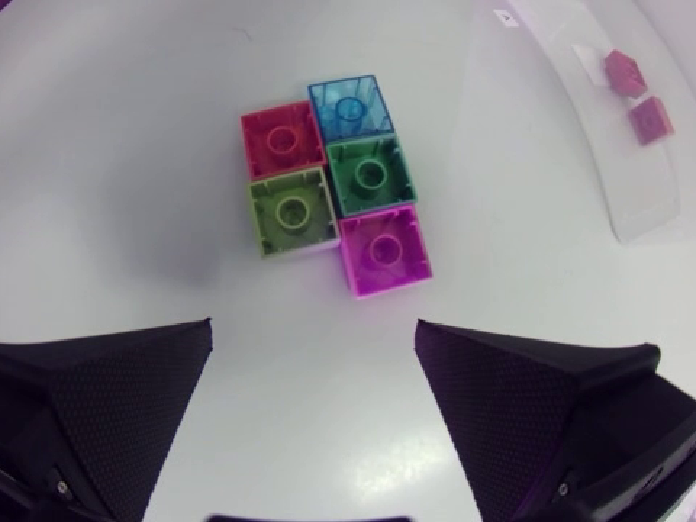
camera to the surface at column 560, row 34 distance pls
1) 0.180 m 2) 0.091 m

1) 0.180 m

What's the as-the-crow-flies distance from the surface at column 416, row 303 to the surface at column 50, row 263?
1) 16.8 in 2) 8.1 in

2) 8.1 in

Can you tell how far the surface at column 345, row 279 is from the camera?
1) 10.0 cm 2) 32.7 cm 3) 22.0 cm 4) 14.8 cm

4) 14.8 cm

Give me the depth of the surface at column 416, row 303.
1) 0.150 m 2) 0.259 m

1) 0.150 m

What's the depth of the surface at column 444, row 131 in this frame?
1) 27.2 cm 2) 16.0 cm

2) 16.0 cm

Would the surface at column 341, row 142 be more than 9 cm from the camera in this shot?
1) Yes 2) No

1) Yes

